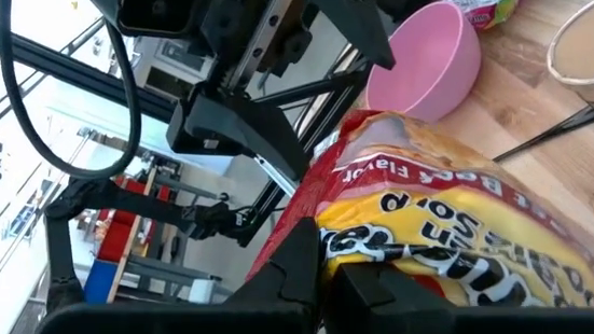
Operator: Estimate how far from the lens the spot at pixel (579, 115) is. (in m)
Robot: 0.304 m.
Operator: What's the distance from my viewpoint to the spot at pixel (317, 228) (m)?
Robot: 0.095 m.
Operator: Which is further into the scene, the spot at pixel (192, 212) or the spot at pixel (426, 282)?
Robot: The spot at pixel (192, 212).
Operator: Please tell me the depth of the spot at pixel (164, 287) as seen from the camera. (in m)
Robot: 3.461 m.
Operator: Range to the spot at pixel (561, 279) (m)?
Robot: 0.088 m.
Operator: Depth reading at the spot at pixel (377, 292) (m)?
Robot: 0.062 m.
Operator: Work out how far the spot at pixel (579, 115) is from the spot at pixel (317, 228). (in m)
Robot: 0.319 m.
